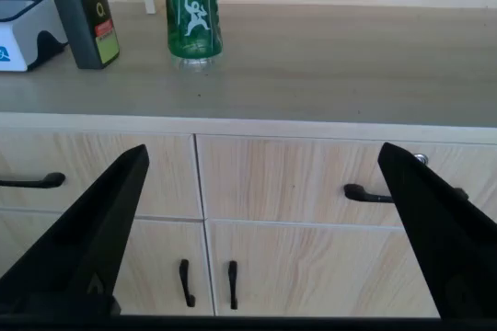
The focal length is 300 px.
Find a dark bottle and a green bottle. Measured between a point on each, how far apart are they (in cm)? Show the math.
Dark bottle: pixel (86, 17), depth ≈ 34.3 cm
Green bottle: pixel (194, 38), depth ≈ 32.6 cm
Gap in the image plane ≈ 13.2 cm
Depth gap = 34.3 - 32.6 = 1.7 cm
Distance = √(gap in the image plane² + depth gap²) = √(13.2² + 1.7²) = 13.3 cm
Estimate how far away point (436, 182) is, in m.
0.094
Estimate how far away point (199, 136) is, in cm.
28.5
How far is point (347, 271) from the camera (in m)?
0.447
